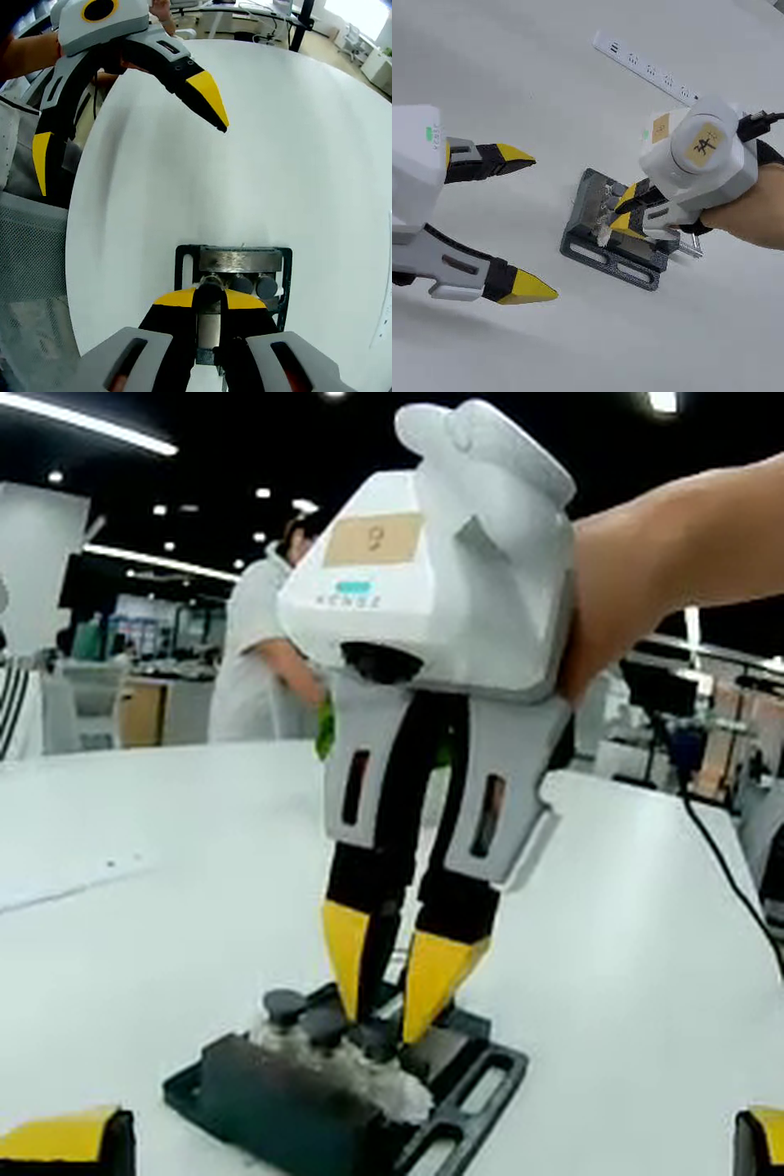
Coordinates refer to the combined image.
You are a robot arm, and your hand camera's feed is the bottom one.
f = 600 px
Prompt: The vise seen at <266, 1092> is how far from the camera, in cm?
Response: 20.9 cm.

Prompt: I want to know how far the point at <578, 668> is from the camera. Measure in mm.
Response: 192 mm.

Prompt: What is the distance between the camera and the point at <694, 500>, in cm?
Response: 19.0 cm.

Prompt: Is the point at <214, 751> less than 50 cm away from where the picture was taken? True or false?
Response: False.

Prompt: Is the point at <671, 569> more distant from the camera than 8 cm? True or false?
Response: True.

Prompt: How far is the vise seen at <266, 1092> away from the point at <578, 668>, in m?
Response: 0.195 m.

